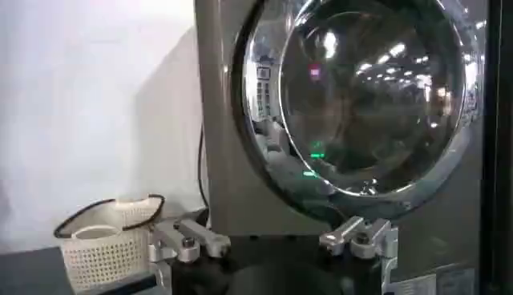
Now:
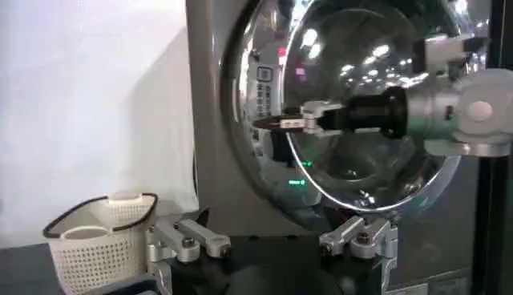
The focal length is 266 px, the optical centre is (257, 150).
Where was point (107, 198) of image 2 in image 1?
[114, 200]
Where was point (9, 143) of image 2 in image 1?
[18, 147]
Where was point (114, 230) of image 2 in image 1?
[124, 229]
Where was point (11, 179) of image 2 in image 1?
[20, 183]
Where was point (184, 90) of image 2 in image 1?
[189, 92]
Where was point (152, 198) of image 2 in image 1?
[159, 199]
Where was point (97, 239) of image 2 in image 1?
[107, 238]
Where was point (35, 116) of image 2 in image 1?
[43, 120]
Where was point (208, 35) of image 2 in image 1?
[217, 35]
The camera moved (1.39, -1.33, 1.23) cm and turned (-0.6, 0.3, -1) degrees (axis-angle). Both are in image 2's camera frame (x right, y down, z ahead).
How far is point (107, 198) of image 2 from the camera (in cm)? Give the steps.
In image 1: (114, 200)
Lens distortion: small
With the camera's turn undone = (114, 200) rotated by (0.6, -0.3, 1) degrees = (112, 195)
Shift in x = 112 - 107 = 5 px, too small to triangulate
Depth by eye ~ 105.0 cm
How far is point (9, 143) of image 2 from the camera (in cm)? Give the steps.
In image 1: (18, 147)
Lens distortion: small
With the camera's turn undone = (18, 147) rotated by (0.6, -0.3, 1) degrees = (16, 140)
Shift in x = 16 - 9 = 7 px, too small to triangulate
Depth by eye ~ 104.6 cm
